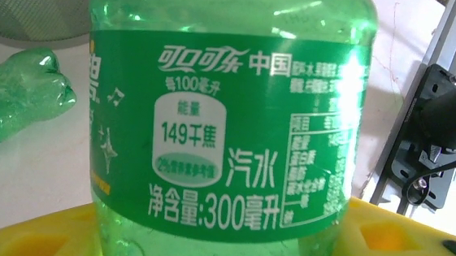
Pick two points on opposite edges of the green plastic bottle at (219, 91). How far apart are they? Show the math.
Real size ≈ 5.4 cm
Edge pixels: (89, 91), (364, 91)
Size in pixels = 364 - 89 = 275 px
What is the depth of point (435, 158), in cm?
36.5
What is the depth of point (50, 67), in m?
0.26
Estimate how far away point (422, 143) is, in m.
0.37
